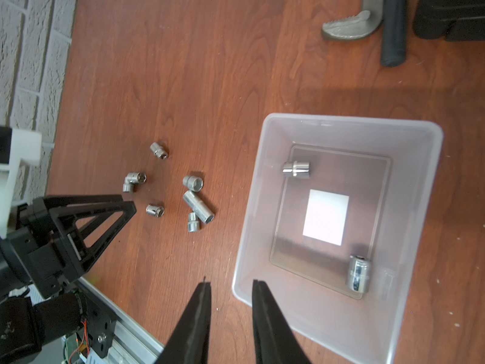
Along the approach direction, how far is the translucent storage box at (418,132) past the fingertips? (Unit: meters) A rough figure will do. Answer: 0.06 m
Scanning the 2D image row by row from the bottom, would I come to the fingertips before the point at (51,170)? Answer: yes
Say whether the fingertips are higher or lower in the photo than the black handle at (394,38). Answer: lower
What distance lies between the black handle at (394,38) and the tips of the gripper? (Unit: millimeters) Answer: 235 mm
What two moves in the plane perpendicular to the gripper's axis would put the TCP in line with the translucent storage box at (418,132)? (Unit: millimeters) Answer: right 114 mm; up 55 mm
